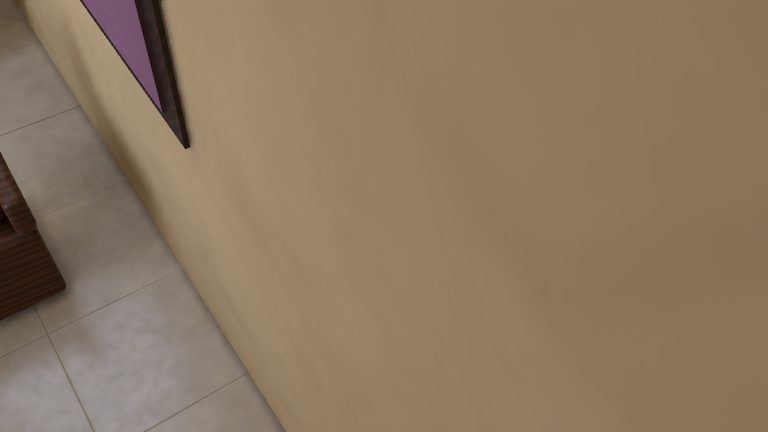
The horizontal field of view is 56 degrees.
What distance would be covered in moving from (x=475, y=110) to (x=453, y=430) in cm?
68.0

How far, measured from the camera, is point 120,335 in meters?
3.01

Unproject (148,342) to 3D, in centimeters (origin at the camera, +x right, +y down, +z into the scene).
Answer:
(-97.0, 52.1, 299.7)

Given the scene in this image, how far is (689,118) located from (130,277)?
2.98 metres

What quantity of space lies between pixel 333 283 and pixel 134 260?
80.28 inches

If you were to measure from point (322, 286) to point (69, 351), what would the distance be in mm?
1865

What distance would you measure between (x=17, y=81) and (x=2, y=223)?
1392 mm

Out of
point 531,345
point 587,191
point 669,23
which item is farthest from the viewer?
point 531,345

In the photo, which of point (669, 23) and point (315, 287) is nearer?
point (669, 23)

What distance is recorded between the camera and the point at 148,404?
283.7cm

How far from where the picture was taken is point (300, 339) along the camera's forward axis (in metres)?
1.92

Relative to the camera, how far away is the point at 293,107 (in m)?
1.22

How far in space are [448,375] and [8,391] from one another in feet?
7.65

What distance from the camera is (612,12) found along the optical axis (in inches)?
22.04

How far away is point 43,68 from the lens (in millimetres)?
3937

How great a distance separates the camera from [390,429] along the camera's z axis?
157.7 centimetres

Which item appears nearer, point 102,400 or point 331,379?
point 331,379

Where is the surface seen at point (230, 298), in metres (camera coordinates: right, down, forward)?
(-0.536, 0.288, 2.541)

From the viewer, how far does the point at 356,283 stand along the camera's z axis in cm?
134.3

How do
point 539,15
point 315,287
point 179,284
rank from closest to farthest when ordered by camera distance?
1. point 539,15
2. point 315,287
3. point 179,284

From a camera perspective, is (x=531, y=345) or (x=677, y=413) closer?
(x=677, y=413)

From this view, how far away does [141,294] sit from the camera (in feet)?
10.27

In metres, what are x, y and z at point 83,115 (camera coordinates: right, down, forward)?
(-1.548, -0.518, 3.746)
